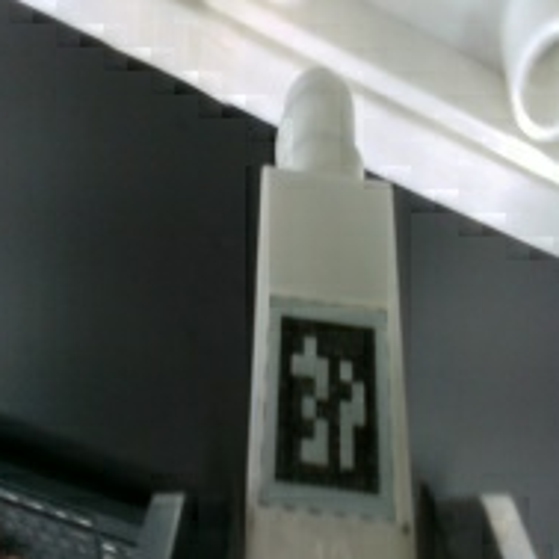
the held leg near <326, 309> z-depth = 8.2 cm.
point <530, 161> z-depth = 19.9 cm.
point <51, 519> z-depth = 43.8 cm.
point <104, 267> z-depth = 31.0 cm.
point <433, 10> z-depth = 20.2 cm.
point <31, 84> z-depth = 25.3 cm.
